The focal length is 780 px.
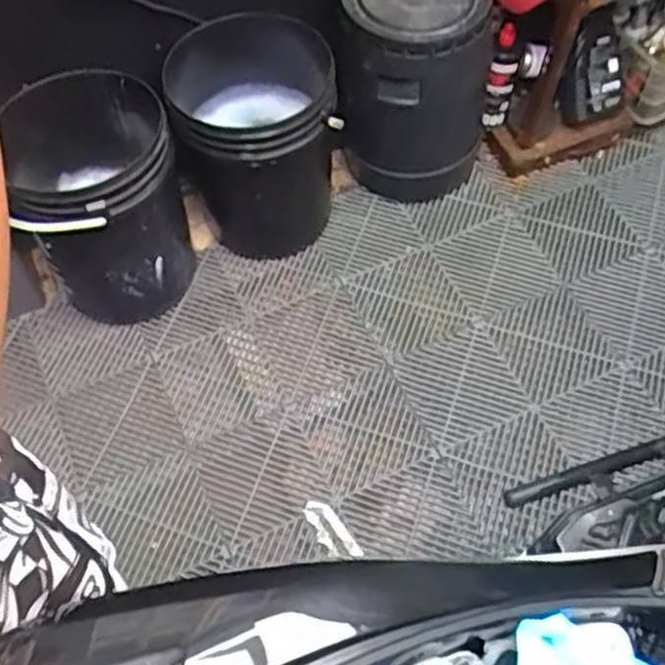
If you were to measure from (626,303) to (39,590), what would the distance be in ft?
4.205

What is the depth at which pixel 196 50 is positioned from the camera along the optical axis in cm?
137.0

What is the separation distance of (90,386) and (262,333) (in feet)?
1.114

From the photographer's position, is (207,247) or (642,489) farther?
(207,247)

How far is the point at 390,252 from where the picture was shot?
63.45 inches

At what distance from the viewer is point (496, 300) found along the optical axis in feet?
5.046

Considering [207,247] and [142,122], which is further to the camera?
[207,247]

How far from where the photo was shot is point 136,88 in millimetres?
1363

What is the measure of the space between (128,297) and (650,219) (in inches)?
41.83

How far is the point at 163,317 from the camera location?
1515 millimetres

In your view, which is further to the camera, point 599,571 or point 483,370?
point 483,370

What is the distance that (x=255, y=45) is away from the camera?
137.1 centimetres

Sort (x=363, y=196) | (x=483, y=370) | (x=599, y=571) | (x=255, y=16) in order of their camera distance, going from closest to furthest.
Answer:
(x=599, y=571)
(x=255, y=16)
(x=483, y=370)
(x=363, y=196)

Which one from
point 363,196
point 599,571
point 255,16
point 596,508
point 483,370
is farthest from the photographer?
point 363,196

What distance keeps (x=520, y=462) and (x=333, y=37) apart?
825mm

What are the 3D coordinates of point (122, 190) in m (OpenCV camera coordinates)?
(-0.334, -0.226, 1.228)

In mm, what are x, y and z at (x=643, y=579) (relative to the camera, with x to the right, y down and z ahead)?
(259, 206, 655)

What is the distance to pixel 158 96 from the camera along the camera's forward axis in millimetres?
1321

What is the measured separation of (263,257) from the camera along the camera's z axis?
1.567 meters

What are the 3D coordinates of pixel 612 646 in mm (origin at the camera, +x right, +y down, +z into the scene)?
(224, 252, 629)

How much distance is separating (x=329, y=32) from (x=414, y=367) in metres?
0.635

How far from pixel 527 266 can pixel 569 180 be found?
0.844 ft

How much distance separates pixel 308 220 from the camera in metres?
1.564
